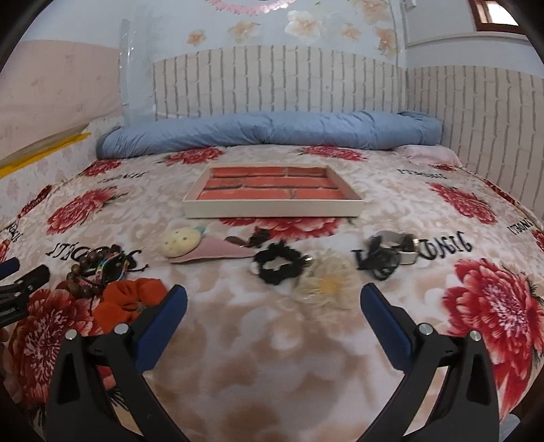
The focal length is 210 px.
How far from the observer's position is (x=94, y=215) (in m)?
0.367

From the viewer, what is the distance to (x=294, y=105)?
1.215 m

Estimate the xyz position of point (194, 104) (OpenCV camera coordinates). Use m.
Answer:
(-0.518, -0.789, 1.162)

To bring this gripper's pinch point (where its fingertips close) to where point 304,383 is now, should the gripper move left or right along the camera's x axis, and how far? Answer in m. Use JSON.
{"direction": "right", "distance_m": 0.024}

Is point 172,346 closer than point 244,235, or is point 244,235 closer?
point 172,346

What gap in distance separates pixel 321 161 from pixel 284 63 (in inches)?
35.61

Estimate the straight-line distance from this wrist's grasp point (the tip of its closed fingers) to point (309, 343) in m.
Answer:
0.082

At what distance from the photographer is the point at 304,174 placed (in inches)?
22.19

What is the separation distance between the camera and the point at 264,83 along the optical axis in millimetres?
1129

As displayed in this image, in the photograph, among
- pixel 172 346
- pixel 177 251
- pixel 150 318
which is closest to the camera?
pixel 150 318

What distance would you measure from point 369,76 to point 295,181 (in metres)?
1.248

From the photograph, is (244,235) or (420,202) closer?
(244,235)

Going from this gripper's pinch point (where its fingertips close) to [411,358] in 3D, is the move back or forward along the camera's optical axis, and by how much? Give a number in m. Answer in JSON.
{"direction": "back", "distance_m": 0.076}

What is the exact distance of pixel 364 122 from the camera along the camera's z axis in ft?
2.994

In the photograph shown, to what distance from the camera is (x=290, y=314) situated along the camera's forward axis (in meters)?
0.194

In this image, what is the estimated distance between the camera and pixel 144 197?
0.445 metres

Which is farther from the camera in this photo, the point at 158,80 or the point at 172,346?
the point at 158,80

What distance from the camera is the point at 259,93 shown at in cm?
116.3

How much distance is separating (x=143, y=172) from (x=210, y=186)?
366 millimetres

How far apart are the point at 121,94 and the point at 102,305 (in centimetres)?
155.8

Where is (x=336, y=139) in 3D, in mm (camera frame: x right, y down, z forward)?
(302, -396, 908)

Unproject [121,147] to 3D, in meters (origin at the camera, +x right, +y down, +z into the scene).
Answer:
(-0.813, -0.405, 0.858)

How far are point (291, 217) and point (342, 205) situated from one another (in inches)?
3.73

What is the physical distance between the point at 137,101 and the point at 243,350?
5.321ft

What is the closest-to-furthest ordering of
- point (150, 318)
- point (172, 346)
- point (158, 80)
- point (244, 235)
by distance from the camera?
point (150, 318) < point (172, 346) < point (244, 235) < point (158, 80)

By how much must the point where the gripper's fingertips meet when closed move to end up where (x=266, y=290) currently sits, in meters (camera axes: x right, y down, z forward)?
(-0.008, 0.039, 0.096)

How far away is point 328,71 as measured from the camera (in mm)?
1088
